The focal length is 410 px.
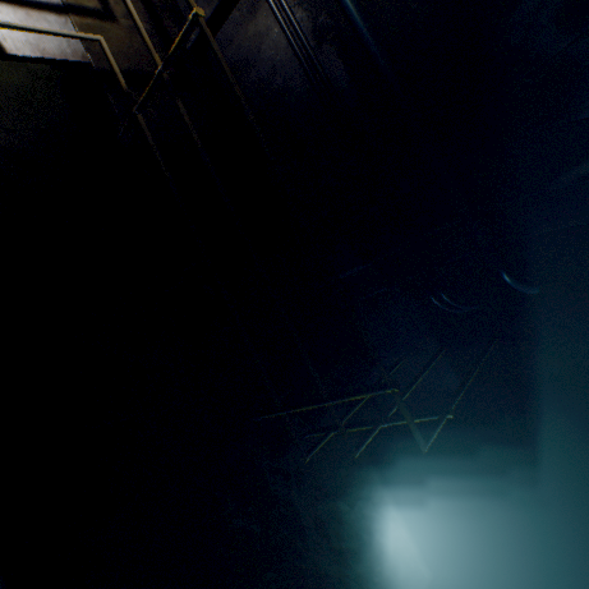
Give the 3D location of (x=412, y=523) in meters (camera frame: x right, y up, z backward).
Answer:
(1.28, -2.49, -4.90)

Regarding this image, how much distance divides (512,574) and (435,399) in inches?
72.0

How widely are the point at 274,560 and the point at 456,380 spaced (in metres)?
2.36

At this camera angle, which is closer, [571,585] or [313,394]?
[313,394]

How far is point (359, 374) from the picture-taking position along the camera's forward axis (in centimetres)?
411

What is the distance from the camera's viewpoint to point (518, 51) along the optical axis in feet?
8.15

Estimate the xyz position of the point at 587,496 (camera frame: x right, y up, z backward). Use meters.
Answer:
(2.41, -1.64, -3.72)

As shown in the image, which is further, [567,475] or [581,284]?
[567,475]

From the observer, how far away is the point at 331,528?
4.54 metres

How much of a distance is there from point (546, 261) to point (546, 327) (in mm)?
552

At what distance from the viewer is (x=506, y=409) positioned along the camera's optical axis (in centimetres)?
388

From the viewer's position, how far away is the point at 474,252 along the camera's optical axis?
11.7 ft

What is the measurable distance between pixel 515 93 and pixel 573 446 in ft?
9.41

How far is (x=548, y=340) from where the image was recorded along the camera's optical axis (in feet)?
11.4

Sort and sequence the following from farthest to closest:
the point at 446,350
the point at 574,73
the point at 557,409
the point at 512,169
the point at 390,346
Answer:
the point at 390,346, the point at 446,350, the point at 557,409, the point at 512,169, the point at 574,73

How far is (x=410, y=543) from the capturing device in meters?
5.01

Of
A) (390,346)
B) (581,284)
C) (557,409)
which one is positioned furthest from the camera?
(390,346)

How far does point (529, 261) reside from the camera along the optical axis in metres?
3.34

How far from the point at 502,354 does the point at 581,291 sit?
2.72ft

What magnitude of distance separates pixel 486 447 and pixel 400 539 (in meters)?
1.65

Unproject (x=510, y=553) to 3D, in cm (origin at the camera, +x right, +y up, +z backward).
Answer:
(207, -247, -436)

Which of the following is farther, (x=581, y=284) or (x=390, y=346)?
(x=390, y=346)

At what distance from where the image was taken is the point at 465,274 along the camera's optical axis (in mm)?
3682
